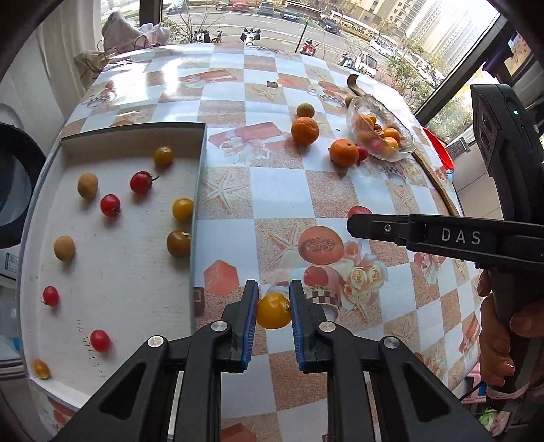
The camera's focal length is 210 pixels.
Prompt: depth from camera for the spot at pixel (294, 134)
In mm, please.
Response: Roughly 241 mm.

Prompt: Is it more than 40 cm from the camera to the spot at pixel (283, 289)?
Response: No.

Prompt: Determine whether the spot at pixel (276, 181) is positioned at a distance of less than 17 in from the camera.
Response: Yes.

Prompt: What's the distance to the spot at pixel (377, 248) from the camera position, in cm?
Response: Roughly 22.8 cm.

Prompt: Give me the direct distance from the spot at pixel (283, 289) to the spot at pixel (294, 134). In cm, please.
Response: Roughly 18.3 cm.

